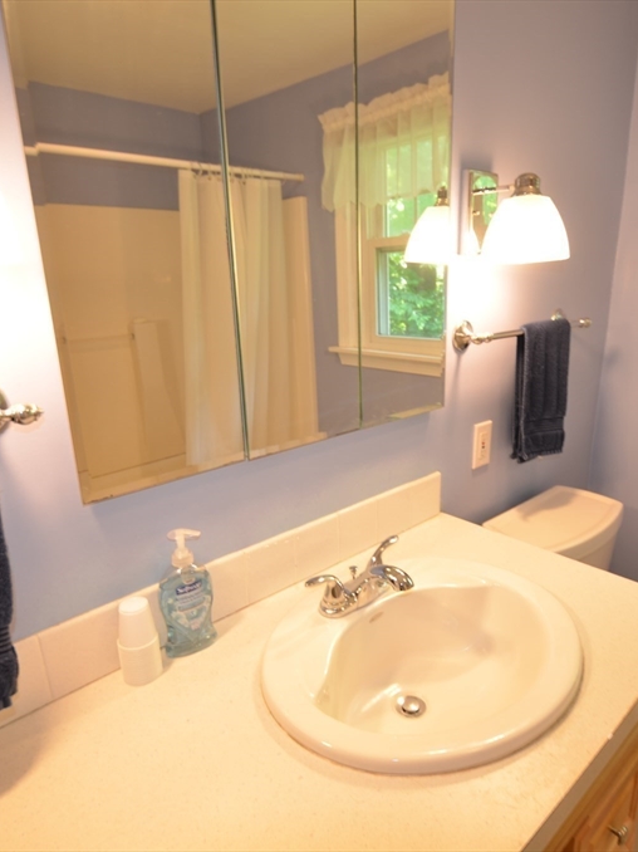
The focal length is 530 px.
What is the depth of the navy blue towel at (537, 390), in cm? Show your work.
Opposite edges: (543, 320), (537, 458)
Physical size: about 36.1 cm
Size in pixels = sqrt((543 - 537)^2 + (458 - 320)^2) = 138 px
Distance = focal length * physical size / size in pixels = 530 * 36.1 / 138 = 138.6 cm
